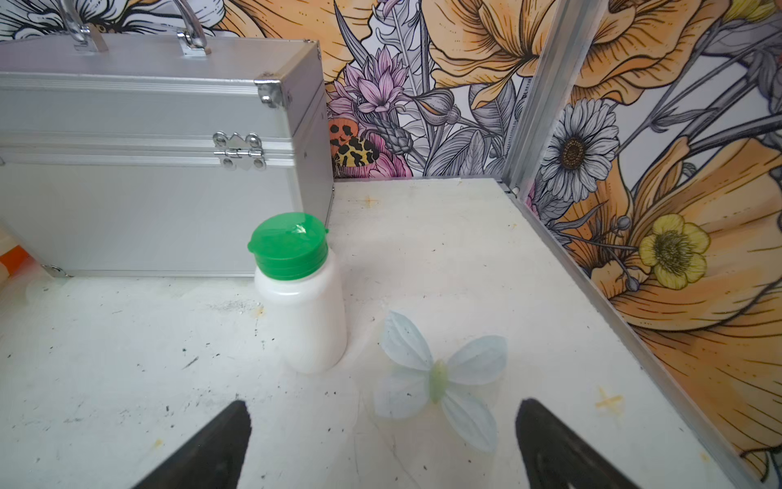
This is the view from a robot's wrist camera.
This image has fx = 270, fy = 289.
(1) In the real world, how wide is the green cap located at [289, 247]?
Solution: About 4.0 cm.
